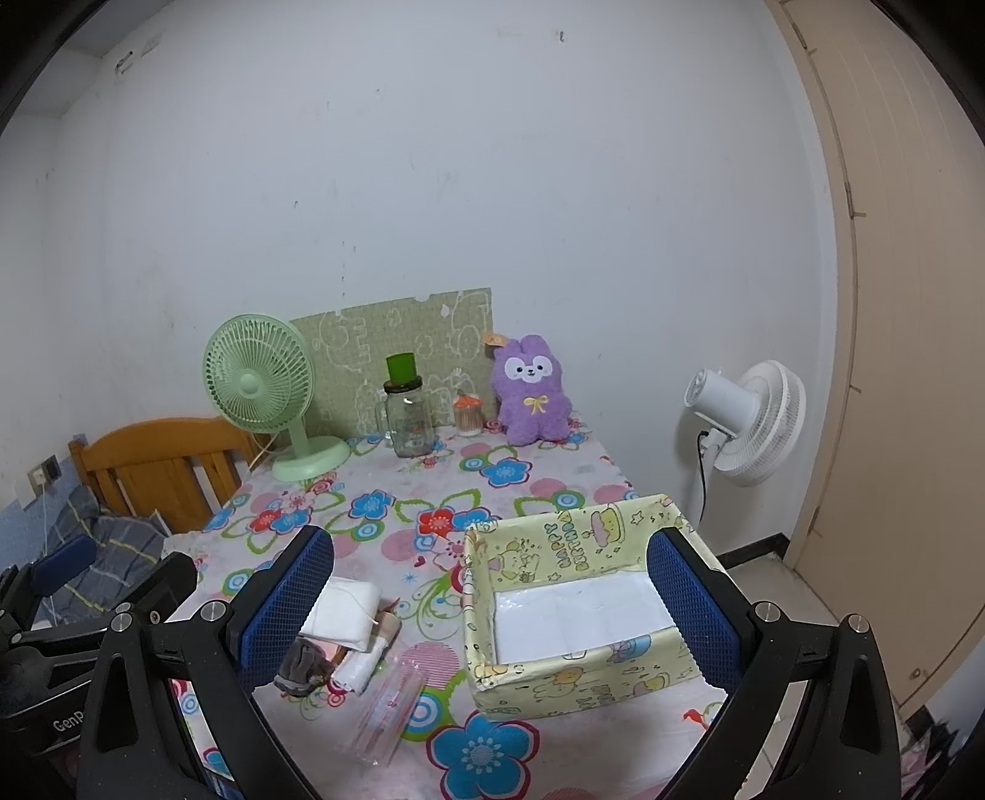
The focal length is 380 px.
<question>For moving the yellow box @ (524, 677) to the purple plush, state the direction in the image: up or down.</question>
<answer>up</answer>
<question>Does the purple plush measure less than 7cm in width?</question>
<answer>no</answer>
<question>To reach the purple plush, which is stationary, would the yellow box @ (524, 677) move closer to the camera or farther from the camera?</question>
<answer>farther</answer>
